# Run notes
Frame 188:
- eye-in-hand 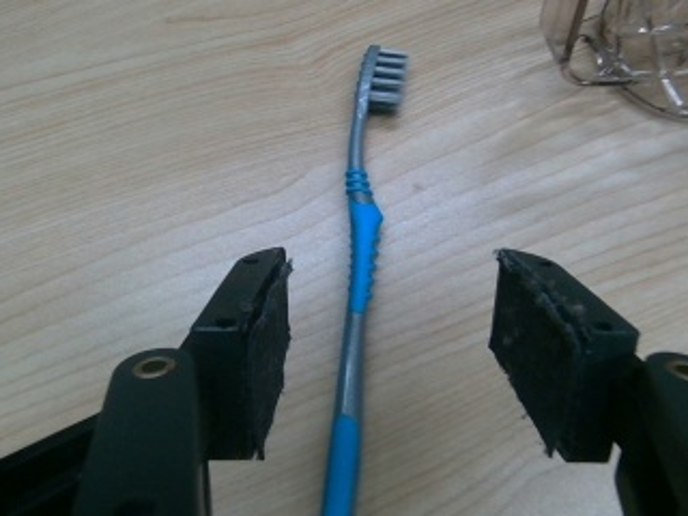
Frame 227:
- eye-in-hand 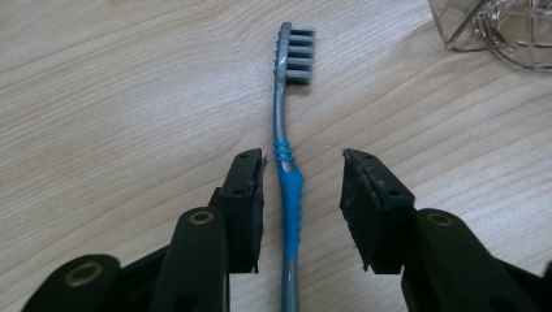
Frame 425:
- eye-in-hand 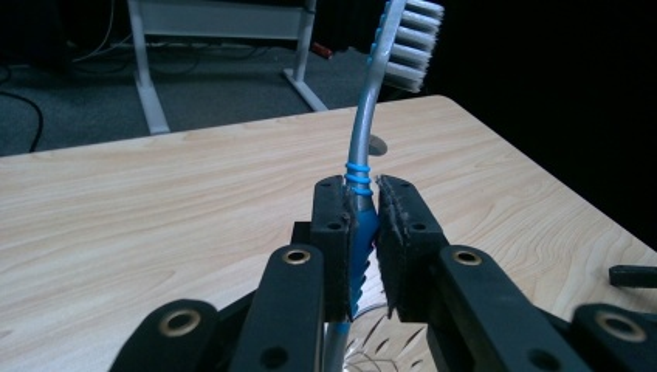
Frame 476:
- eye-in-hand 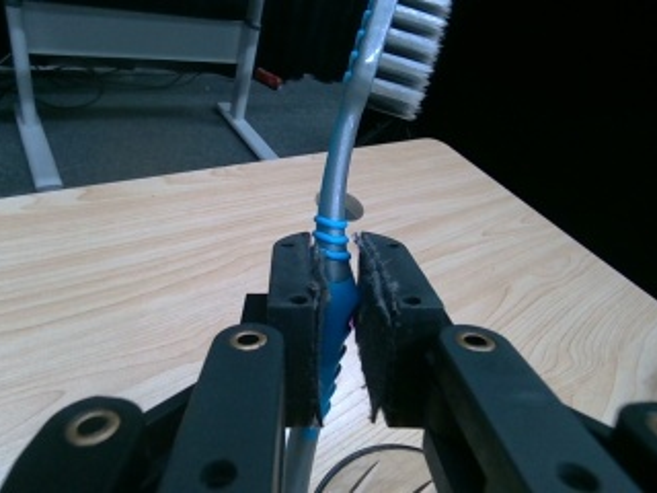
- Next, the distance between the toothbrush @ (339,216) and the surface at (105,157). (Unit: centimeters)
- The estimated distance from the surface at (105,157) to the toothbrush @ (339,216) is 158 centimetres.
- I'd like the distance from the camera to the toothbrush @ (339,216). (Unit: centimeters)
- The estimated depth of the toothbrush @ (339,216) from the camera is 10 centimetres.
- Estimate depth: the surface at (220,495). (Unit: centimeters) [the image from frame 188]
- The camera is separated from the surface at (220,495) by 14 centimetres.
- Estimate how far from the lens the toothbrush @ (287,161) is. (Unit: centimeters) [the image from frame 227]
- The camera sees the toothbrush @ (287,161) at a depth of 11 centimetres.
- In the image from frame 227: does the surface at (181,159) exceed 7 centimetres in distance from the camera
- yes
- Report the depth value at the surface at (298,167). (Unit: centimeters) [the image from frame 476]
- The surface at (298,167) is at a depth of 47 centimetres.
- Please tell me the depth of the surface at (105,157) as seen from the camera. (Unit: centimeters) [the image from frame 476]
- The surface at (105,157) lies at roughly 145 centimetres from the camera.
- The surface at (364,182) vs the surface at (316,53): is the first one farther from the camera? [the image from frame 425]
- no
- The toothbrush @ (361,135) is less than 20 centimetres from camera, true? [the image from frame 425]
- yes
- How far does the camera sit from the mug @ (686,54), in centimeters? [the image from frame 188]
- Relative to the camera, the mug @ (686,54) sits at a depth of 17 centimetres.
